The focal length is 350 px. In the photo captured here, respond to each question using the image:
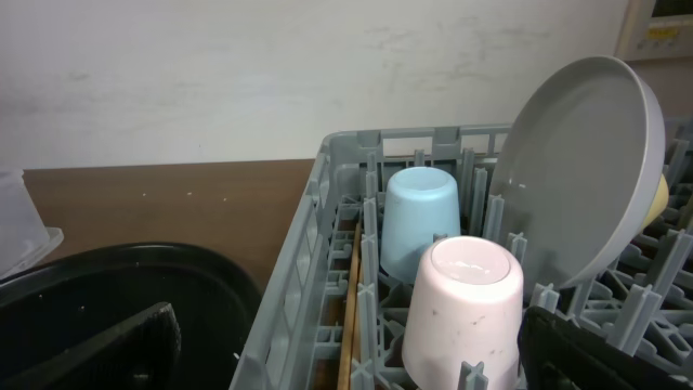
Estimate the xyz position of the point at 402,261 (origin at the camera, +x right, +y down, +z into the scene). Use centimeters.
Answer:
(5.1, 5.9, 30.4)

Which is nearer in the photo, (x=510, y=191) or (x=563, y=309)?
(x=563, y=309)

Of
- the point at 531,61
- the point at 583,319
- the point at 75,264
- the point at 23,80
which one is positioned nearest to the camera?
the point at 583,319

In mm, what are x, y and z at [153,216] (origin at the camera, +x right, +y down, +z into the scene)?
(-278, 32, 510)

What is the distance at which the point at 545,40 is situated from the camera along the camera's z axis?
1.698ft

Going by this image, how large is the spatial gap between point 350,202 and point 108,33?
1.622 ft

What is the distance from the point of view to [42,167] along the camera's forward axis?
0.717m

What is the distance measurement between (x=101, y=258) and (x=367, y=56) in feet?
1.495

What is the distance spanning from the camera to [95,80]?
24.24 inches

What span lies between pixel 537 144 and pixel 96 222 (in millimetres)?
573

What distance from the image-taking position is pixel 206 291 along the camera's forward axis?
0.354 metres

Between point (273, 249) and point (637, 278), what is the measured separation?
35.0 centimetres

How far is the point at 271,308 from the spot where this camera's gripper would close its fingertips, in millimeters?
116

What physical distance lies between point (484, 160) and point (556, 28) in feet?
0.809

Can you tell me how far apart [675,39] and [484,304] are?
1.874 feet

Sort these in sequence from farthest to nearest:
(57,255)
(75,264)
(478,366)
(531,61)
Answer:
(531,61), (57,255), (75,264), (478,366)

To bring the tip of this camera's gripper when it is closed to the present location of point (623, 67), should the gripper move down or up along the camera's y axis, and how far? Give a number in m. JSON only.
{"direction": "up", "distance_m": 0.115}

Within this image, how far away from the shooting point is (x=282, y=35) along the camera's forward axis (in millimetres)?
550

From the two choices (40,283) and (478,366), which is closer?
(478,366)

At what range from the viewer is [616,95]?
0.228m

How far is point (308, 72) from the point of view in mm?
573

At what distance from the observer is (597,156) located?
0.242m

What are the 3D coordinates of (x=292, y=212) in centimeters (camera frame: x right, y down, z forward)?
(-6.9, 2.6, 48.2)

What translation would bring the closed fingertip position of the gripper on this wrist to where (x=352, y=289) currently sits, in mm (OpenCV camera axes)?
(8, 51, 221)

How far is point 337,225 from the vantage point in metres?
0.420

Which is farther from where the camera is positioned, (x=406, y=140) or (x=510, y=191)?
(x=406, y=140)

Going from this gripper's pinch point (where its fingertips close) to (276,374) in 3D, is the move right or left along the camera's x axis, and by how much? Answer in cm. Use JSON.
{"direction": "left", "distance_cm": 3.8}
